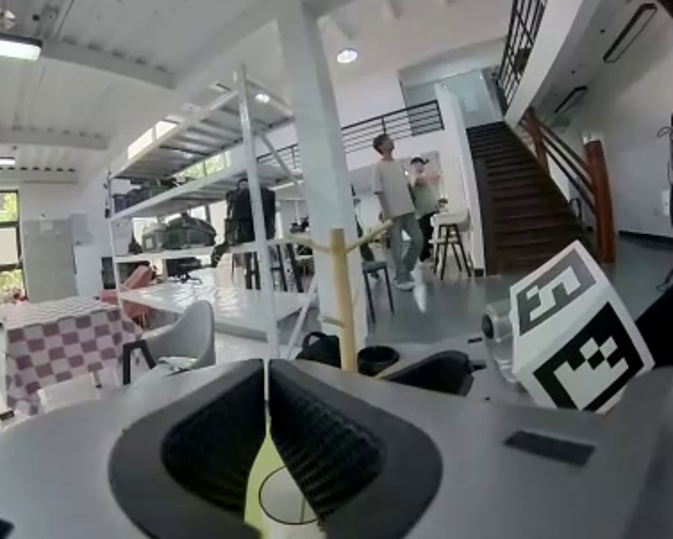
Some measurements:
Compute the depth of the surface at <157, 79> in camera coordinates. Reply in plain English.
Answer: It's roughly 1.83 m from the lens.
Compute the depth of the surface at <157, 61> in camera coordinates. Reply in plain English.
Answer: It's roughly 1.71 m from the lens.
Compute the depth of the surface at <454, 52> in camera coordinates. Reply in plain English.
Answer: It's roughly 5.79 m from the lens.
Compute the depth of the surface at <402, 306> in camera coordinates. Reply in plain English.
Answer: It's roughly 2.60 m from the lens.
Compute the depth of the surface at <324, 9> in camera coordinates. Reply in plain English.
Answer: It's roughly 1.43 m from the lens.
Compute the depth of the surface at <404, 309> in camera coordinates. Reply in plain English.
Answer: It's roughly 2.52 m from the lens.
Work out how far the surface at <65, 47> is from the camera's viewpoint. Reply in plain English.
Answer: Around 0.97 m.
